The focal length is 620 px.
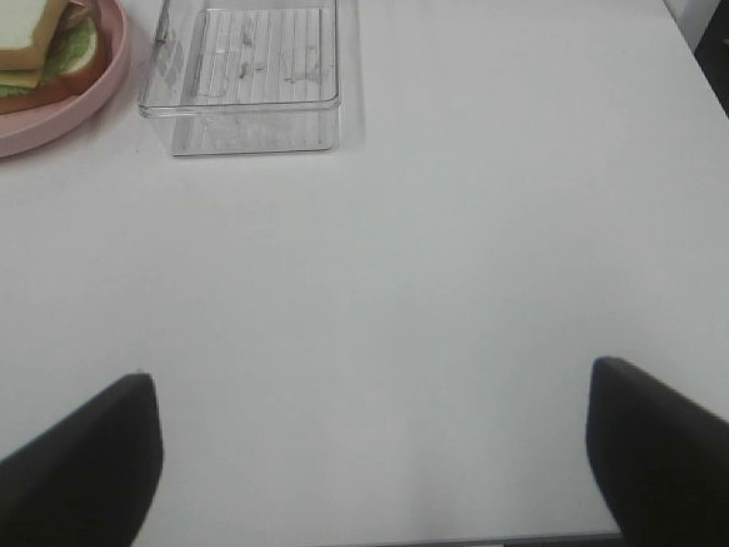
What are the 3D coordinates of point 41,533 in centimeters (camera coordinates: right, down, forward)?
(-4.0, 3.2, 8.1)

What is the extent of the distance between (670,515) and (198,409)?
28.5cm

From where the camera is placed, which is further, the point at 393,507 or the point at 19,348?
the point at 19,348

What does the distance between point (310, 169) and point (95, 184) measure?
0.148m

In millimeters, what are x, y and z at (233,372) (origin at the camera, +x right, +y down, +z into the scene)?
(-74, 55, 354)

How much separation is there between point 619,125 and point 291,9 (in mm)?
287

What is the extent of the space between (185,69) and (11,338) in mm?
244

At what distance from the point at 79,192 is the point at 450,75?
0.931 feet

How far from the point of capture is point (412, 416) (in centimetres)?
33.8

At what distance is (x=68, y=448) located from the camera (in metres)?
0.090

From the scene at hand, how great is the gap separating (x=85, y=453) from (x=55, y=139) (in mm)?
423

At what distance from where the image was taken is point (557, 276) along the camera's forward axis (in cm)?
38.1

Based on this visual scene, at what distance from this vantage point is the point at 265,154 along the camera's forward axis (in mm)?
441

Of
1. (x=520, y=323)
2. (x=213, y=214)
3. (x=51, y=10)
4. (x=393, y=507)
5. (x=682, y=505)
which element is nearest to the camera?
(x=682, y=505)

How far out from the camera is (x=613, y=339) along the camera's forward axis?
0.358 meters

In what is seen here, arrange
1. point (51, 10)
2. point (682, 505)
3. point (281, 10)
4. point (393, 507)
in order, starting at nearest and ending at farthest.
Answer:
point (682, 505)
point (393, 507)
point (51, 10)
point (281, 10)

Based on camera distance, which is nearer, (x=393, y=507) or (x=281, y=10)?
(x=393, y=507)

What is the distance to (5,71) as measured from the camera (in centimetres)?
44.8

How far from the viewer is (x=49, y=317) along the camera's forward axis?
0.376 m

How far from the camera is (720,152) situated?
16.94 inches

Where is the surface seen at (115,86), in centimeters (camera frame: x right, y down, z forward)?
(-18.3, -13.8, 46.0)

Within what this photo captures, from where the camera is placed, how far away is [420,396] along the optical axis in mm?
344

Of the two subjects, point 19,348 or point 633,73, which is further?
point 633,73
